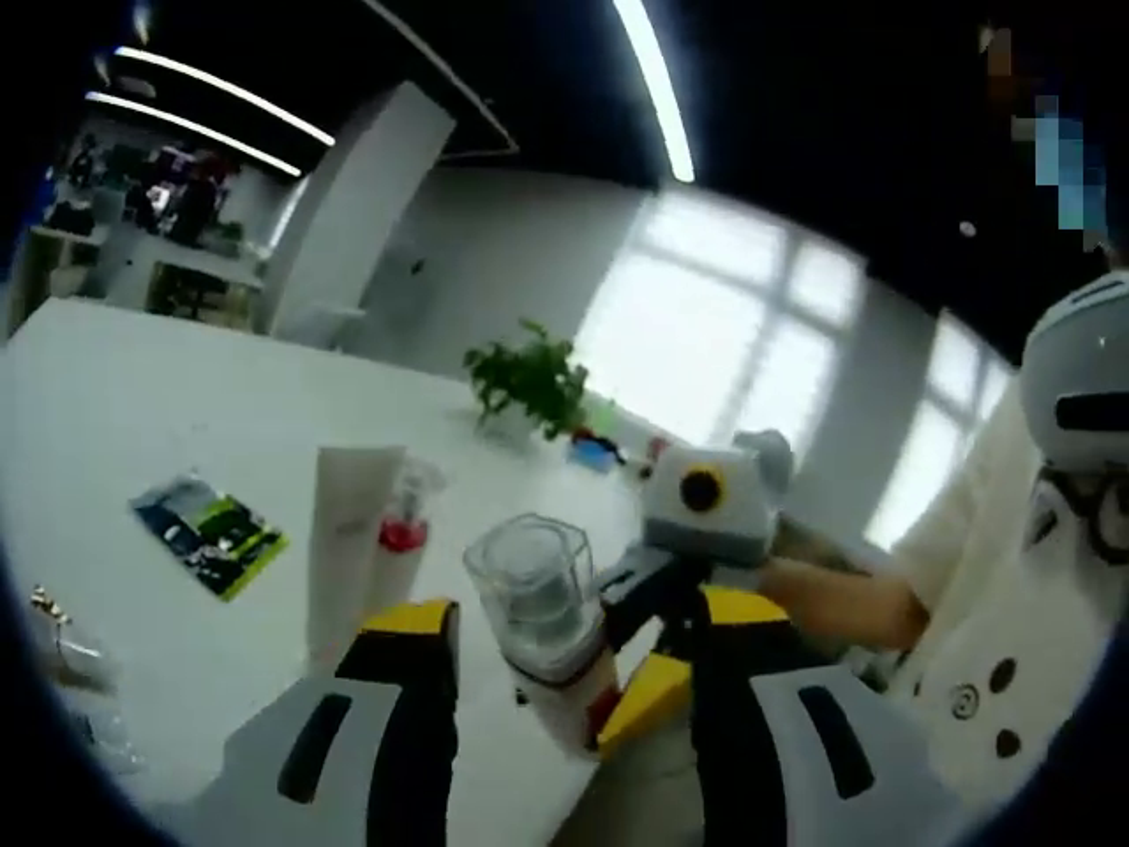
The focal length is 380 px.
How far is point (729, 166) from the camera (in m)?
2.048
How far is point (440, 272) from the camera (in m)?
2.996
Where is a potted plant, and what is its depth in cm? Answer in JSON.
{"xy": [526, 387], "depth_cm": 99.6}
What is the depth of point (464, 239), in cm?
294.0
